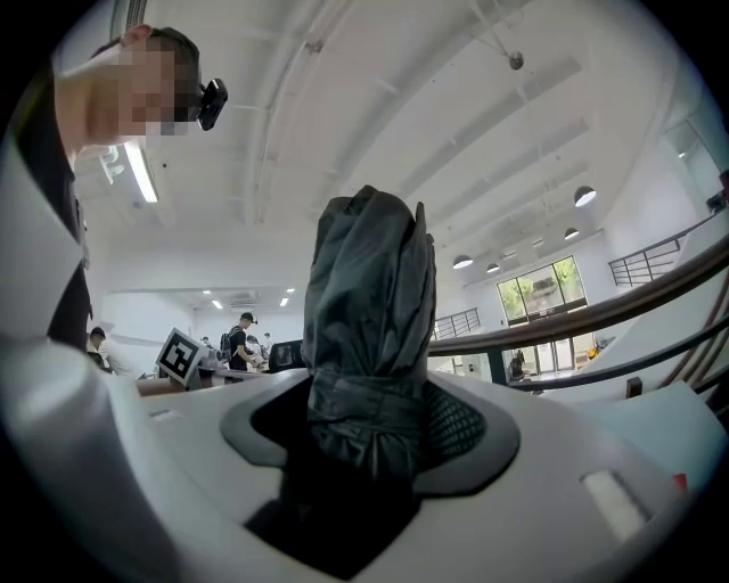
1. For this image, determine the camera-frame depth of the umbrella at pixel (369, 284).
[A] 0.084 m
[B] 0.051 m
[A]
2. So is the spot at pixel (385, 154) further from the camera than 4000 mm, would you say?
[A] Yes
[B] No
[B]
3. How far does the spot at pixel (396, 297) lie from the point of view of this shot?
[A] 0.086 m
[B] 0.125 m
[A]
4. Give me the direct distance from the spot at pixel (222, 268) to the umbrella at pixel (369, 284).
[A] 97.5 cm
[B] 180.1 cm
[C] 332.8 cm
[C]
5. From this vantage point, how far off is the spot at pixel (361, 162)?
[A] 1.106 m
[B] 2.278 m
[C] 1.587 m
[B]
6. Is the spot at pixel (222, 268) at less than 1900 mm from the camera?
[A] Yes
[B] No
[B]
